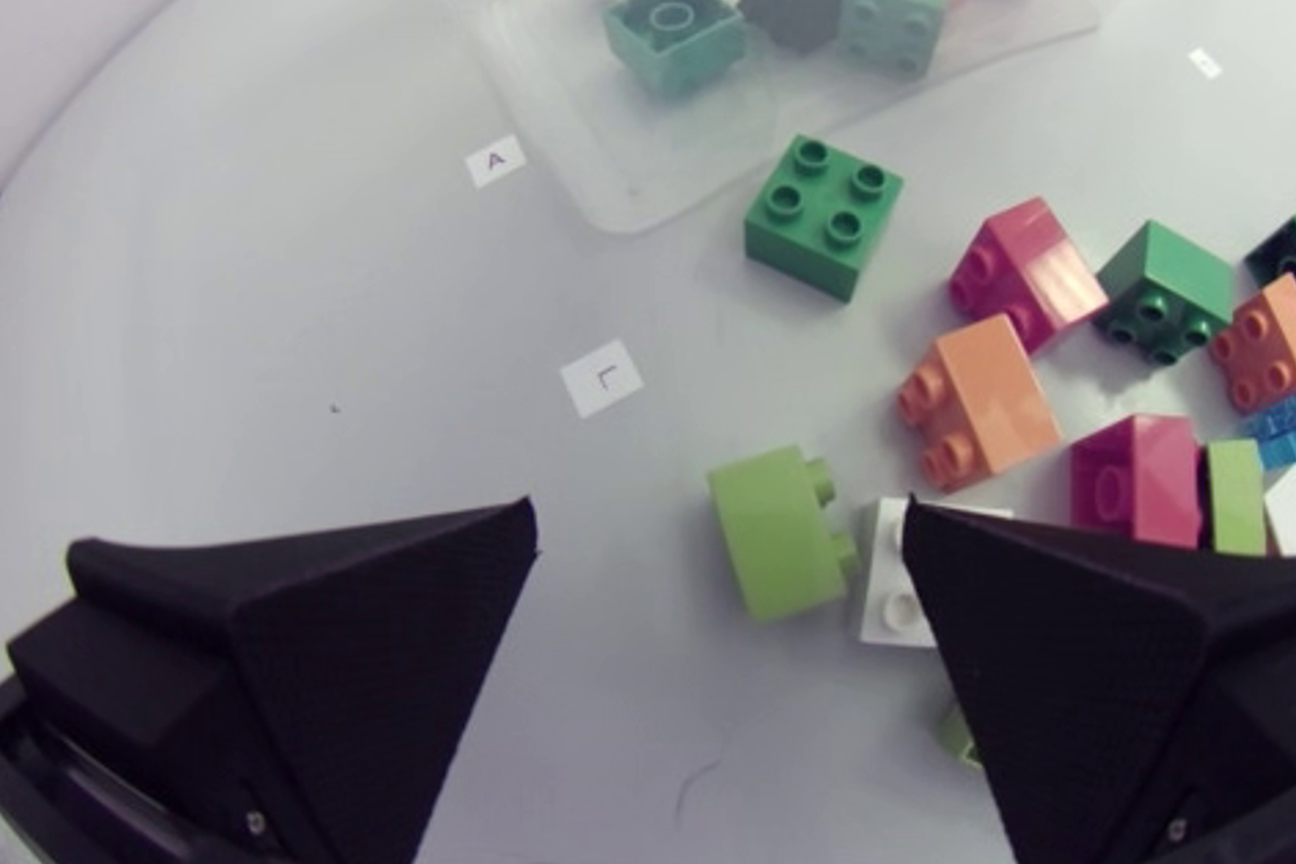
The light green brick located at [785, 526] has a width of 2.0 cm.
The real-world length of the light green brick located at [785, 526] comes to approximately 3.1 cm.
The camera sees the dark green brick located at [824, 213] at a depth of 15.1 cm.
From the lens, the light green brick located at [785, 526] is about 11.4 cm away.
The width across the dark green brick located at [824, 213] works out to 3.1 cm.
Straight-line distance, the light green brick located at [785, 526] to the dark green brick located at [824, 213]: 7.8 cm.
